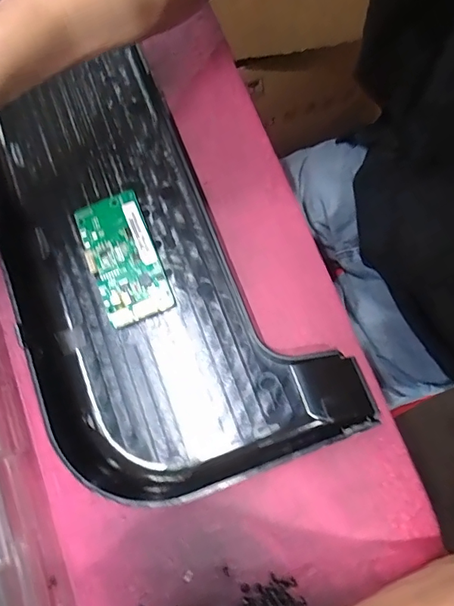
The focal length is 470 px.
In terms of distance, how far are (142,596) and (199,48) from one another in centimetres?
40.8

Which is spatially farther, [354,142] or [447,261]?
[354,142]

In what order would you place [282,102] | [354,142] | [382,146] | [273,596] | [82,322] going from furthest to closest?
[282,102] > [354,142] > [382,146] > [82,322] > [273,596]

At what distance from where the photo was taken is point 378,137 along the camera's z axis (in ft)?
1.688

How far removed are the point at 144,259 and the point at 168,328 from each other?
54 millimetres

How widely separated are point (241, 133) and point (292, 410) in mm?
210

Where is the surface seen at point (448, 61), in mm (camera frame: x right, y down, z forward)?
(154, -168, 325)

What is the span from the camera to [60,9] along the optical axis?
255 mm

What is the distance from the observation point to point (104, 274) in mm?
334

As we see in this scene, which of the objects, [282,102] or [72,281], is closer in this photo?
[72,281]

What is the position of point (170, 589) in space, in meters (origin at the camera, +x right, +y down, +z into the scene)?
(-0.035, 0.178, 0.291)

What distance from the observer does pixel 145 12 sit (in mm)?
295

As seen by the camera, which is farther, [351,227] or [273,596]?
[351,227]

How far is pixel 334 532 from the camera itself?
292 mm

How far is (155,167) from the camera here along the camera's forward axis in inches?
14.14

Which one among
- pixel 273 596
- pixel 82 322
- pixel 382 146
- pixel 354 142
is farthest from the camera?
pixel 354 142

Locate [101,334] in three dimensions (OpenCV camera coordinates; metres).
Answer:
(-0.088, 0.022, 0.329)

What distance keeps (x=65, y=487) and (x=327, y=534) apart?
0.174 metres

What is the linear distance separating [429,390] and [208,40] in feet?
1.438

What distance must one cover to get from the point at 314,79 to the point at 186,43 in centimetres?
40.9

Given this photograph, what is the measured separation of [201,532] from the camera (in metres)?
0.301

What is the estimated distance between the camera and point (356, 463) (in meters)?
0.298

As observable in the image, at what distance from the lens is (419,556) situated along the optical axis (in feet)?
0.943
